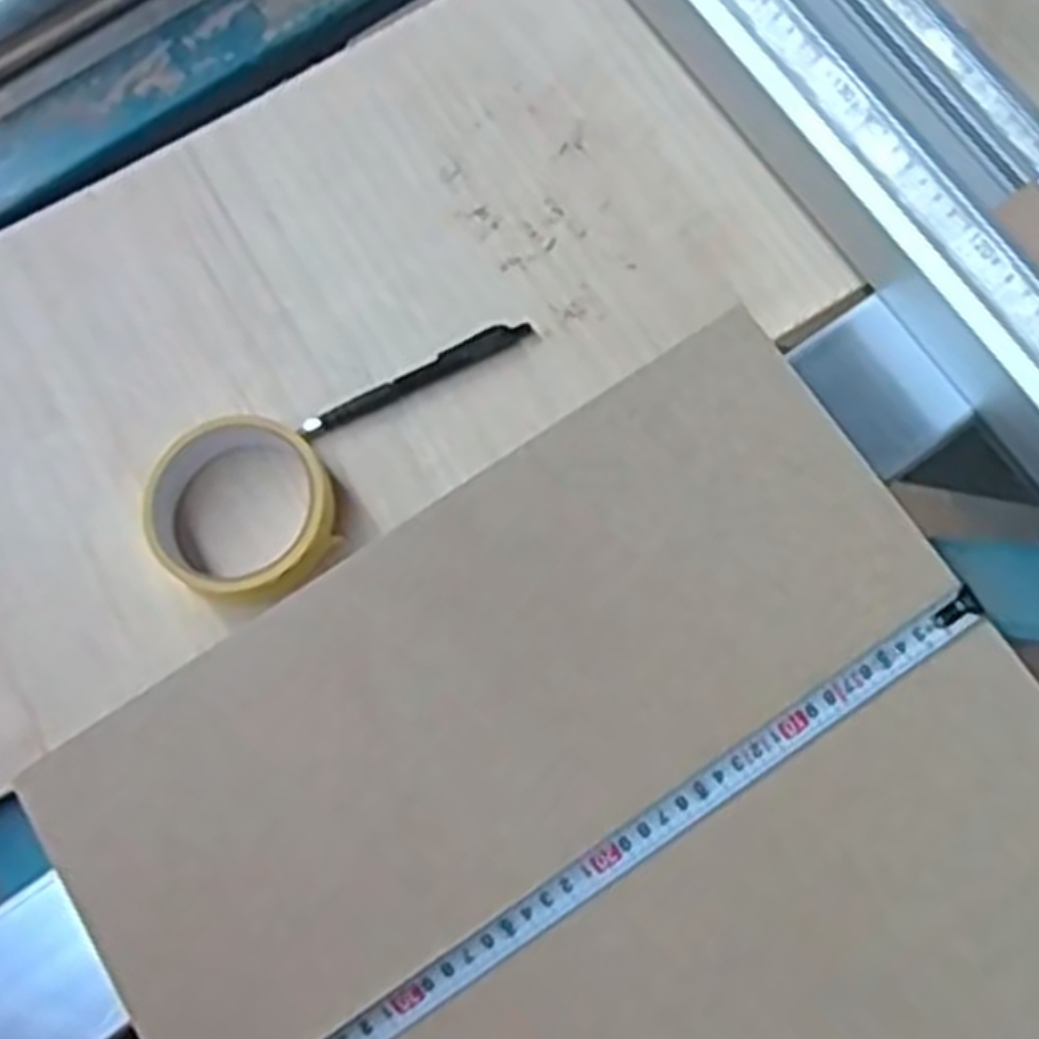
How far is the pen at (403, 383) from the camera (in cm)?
64.9
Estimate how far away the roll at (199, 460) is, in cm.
61.2
